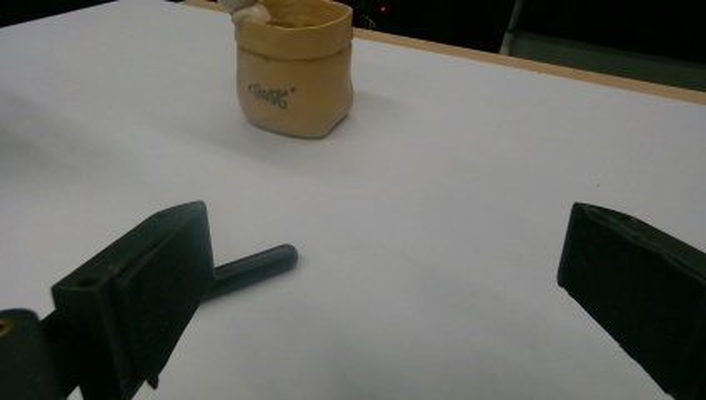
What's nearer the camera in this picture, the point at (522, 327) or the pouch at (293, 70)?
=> The point at (522, 327)
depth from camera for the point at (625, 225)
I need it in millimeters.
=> Around 77 millimeters
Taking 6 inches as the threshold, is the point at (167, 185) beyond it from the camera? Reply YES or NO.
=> YES
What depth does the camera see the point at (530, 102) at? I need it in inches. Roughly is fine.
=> Around 12 inches
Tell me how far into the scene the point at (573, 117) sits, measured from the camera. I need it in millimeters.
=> Around 289 millimeters
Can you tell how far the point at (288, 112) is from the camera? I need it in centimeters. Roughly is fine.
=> Around 24 centimeters
